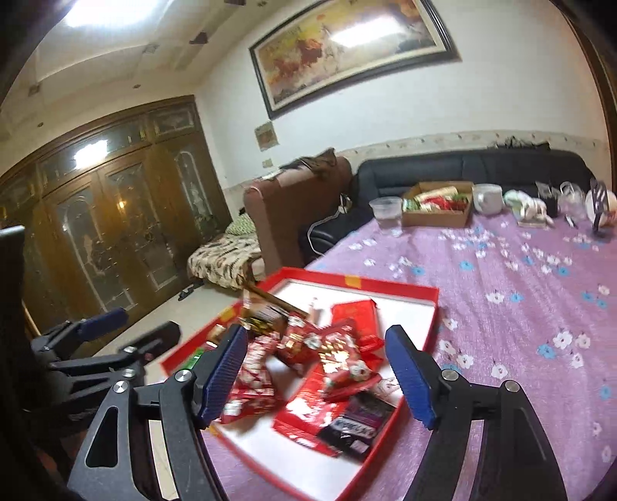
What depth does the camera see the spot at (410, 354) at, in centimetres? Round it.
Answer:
9 centimetres.
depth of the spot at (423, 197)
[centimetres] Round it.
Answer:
63 centimetres.
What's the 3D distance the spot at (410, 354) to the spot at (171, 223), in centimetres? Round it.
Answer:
317 centimetres.
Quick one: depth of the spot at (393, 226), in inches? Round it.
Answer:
20 inches.
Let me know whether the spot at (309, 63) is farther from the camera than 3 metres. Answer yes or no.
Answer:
No.
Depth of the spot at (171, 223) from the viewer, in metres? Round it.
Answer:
2.59 metres.
